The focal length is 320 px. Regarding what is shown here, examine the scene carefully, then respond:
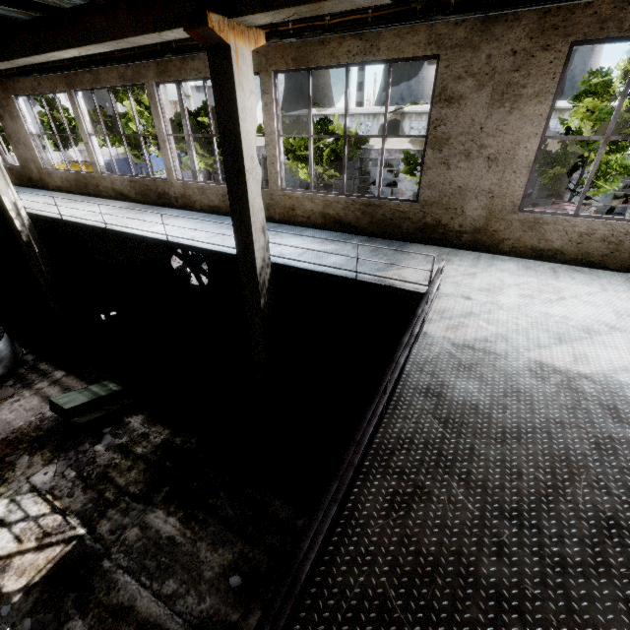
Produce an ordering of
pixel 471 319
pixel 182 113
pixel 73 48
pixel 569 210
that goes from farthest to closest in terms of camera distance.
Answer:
pixel 569 210 → pixel 182 113 → pixel 73 48 → pixel 471 319

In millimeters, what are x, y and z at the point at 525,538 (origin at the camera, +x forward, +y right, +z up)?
(2223, 1483, -1580)

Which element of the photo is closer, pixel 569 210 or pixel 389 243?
pixel 389 243

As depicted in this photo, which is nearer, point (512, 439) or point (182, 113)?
point (512, 439)

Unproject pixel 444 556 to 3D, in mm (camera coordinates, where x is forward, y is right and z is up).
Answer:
(2139, 879, -1641)

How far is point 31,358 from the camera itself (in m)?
10.4

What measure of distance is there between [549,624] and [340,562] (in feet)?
4.09

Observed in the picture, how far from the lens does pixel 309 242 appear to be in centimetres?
773

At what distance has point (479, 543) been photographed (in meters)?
2.20

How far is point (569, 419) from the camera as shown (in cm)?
310

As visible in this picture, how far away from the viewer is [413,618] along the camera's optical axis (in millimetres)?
1875

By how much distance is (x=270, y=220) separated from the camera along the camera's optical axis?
9.27 m

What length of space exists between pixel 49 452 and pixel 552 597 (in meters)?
9.62

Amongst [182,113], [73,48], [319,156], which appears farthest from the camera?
[319,156]

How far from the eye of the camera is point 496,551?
7.08 ft

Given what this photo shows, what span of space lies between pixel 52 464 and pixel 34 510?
107 cm

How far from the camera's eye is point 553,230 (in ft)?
20.3

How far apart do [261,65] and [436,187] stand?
4.98 metres

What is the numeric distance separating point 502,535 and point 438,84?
7098 mm

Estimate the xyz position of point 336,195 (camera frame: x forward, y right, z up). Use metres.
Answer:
(8.04, 0.54, 3.05)

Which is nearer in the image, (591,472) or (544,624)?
(544,624)

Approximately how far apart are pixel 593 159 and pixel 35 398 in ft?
92.7

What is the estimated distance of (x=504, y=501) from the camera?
2.44 metres
